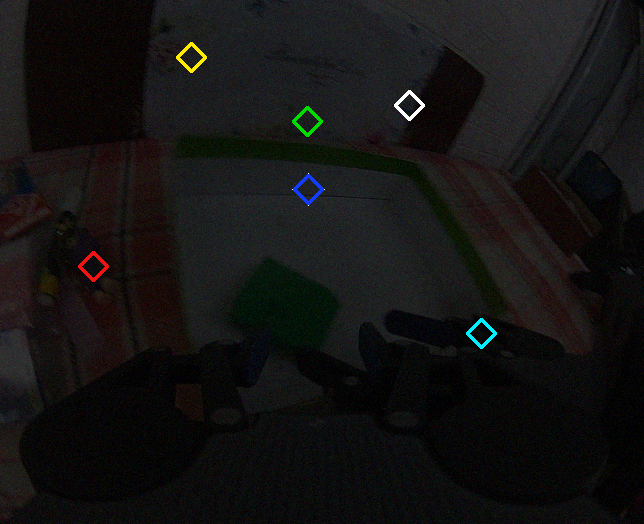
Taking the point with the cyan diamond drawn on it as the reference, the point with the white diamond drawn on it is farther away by three hundred forty-seven millimetres.
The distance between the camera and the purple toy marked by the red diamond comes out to one hundred seventy-six millimetres.
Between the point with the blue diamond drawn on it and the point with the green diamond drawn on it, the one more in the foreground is the point with the blue diamond drawn on it.
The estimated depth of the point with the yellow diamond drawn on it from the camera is two hundred eighty-one millimetres.
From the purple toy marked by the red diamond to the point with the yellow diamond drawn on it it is two hundred seventy millimetres.
